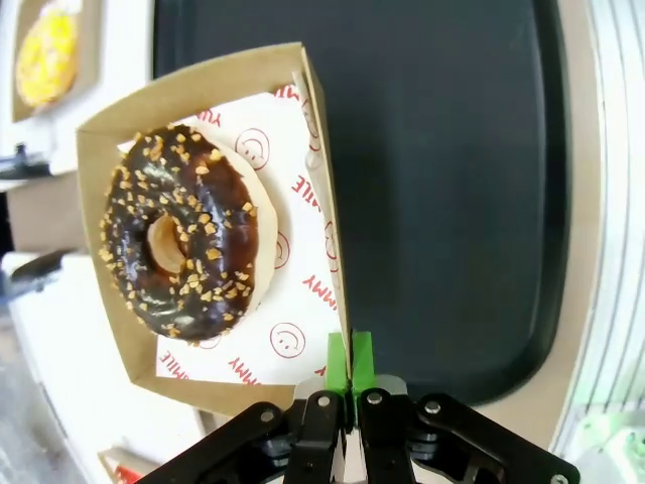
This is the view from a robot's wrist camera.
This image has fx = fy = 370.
How far back from the lens is point (567, 304), in cm? Answer in JSON.

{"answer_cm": 19.8}

How far back from the lens is point (467, 415), in cm? Answer in JSON.

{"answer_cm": 9.2}

How far back from the lens is point (627, 337), in cm? Answer in JSON.

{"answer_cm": 31.0}

How far back from the lens is point (302, 81), in cm? Answer in JSON.

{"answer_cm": 12.7}

How far back from the lens is point (523, 465), in cm? Answer in JSON.

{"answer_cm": 6.9}

How far back from the lens is point (178, 39), in cm? Answer in JSON.

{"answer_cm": 22.6}

